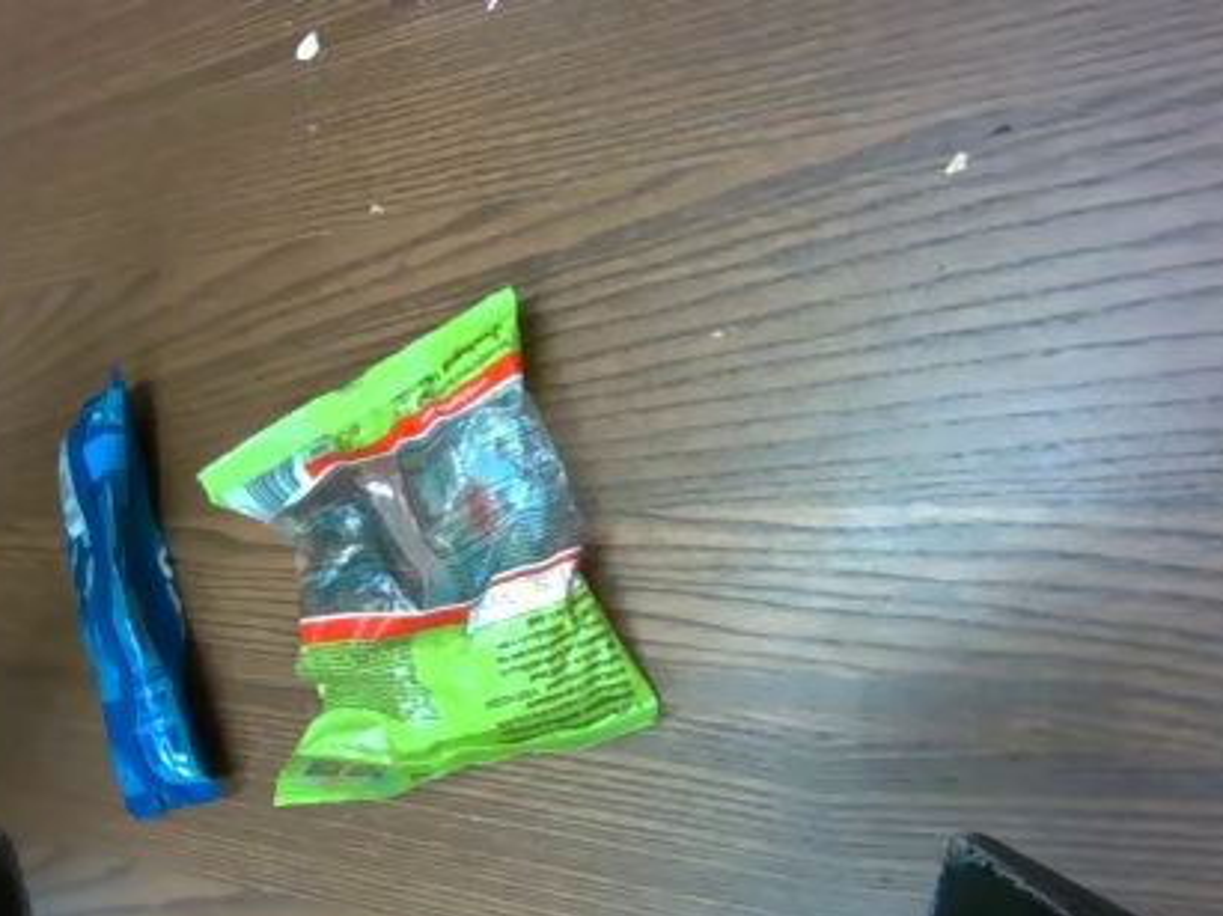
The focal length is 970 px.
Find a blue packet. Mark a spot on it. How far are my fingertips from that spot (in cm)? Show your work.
Where the fingertips would meet: at (471, 885), depth ≈ 9.5 cm
Blue packet: at (120, 581), depth ≈ 41.9 cm
Ahead = object depth - fingertip depth = 41.9 - 9.5 = 32.4 cm
Right of the fingertips ≈ -15.3 cm
Down from the fingertips ≈ -1.3 cm
Distance = √(ahead² + right² + down²) = √(32.4² + (-15.3)² + (-1.3)²) = 35.9 cm
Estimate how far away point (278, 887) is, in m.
0.415
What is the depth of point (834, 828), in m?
0.307
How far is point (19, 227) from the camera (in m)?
0.511
